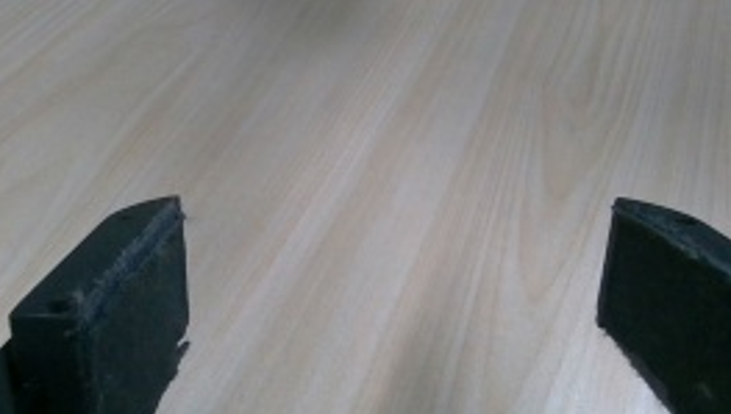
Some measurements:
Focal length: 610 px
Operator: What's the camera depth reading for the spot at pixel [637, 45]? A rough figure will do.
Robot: Maybe 271 mm.
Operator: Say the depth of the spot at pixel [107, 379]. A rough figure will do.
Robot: The depth is 71 mm.
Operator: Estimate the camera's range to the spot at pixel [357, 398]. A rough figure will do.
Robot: 168 mm, roughly.
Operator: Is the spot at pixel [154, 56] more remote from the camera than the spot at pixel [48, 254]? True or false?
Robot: True
